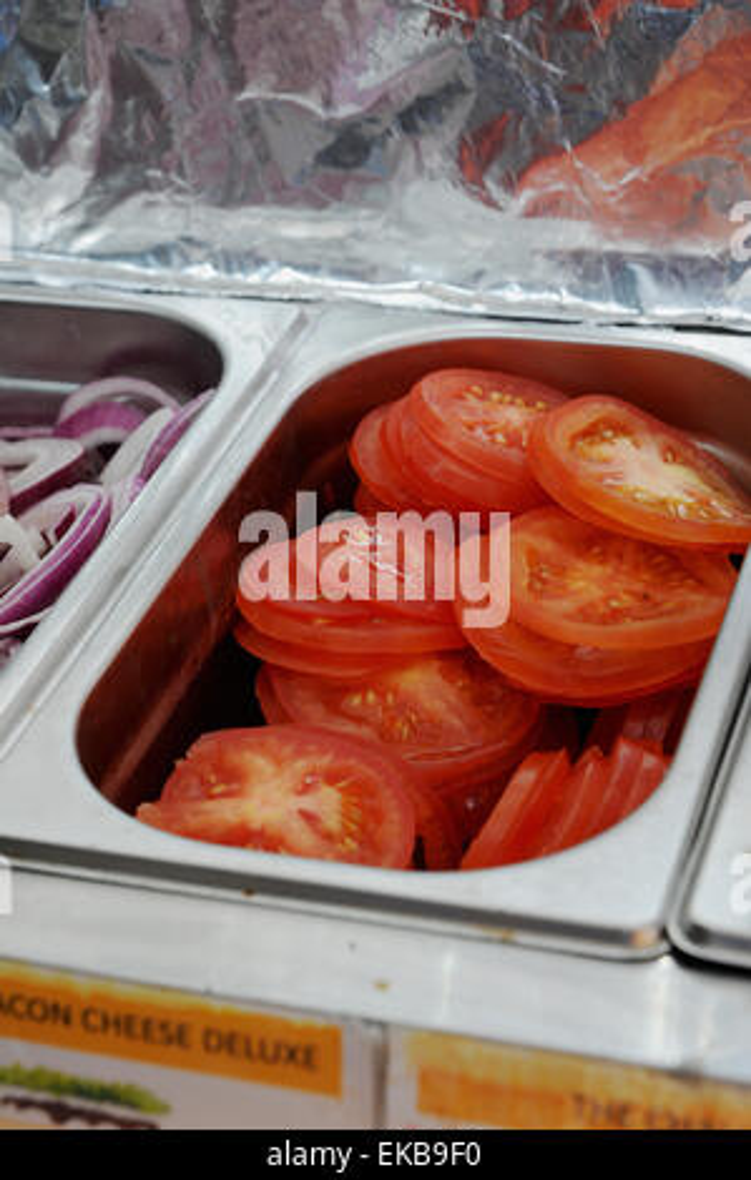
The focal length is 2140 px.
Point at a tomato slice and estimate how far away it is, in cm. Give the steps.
Pixel: (290, 797)
Opposite edges: (167, 784), (413, 809)
Size in the image = sqrt((413 - 167)^2 + (809 - 784)^2) = 247 px
Actual size ≈ 6.4 cm
Distance = focal length * actual size / size in the image = 2140 * 6.4 / 247 = 55.4 cm
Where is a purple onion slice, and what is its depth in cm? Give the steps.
Pixel: (101, 425)
Opposite edges: (56, 433), (144, 418)
Size in the image = sqrt((144 - 56)^2 + (433 - 418)^2) = 89 px
Actual size ≈ 3.0 cm
Distance = focal length * actual size / size in the image = 2140 * 3.0 / 89 = 72.1 cm
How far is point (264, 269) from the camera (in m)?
0.73
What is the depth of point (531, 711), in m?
0.59
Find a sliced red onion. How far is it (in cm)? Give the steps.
Pixel: (116, 395)
Opposite edges: (66, 397), (174, 397)
Size in the image = 174 - 66 = 108 px
Actual size ≈ 3.7 cm
Distance = focal length * actual size / size in the image = 2140 * 3.7 / 108 = 73.3 cm
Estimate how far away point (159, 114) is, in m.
0.71
